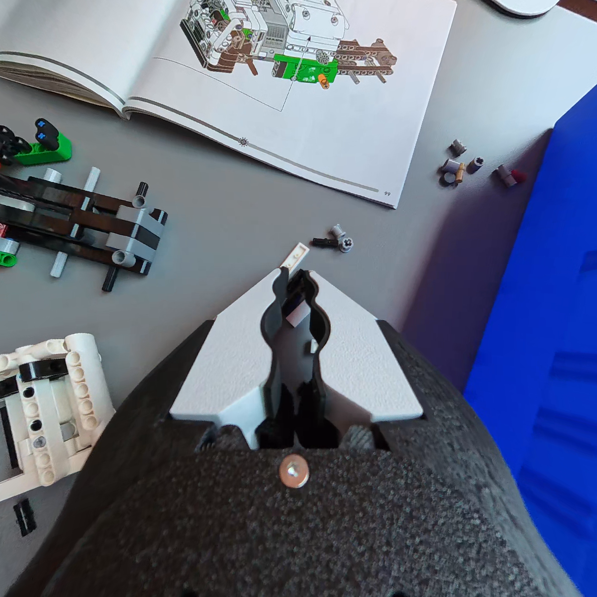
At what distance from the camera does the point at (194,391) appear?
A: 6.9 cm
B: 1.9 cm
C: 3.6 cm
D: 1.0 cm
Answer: A
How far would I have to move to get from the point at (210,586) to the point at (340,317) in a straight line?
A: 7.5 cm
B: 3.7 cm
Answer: A
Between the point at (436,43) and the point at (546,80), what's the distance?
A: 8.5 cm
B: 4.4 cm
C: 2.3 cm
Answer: A
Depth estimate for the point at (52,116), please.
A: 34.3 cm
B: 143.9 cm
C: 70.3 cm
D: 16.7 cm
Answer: D
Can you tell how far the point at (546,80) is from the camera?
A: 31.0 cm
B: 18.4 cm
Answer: B
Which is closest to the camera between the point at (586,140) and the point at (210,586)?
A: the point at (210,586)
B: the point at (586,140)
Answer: A
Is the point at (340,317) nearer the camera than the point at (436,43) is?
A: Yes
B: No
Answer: A
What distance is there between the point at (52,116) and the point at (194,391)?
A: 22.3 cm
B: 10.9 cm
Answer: A
